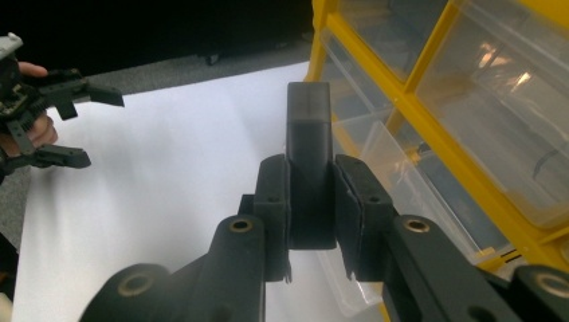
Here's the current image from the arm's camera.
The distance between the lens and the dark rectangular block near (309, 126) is 0.099 m.
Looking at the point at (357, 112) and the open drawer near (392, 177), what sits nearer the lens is the open drawer near (392, 177).
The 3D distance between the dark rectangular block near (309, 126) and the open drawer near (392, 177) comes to 0.152 m.
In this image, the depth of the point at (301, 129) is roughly 0.099 m.
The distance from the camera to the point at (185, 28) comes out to 1.381 m.
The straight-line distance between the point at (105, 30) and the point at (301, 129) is 1.550 m.
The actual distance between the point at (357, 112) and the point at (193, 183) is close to 0.244 m.
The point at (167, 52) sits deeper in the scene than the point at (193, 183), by 1.050 m.
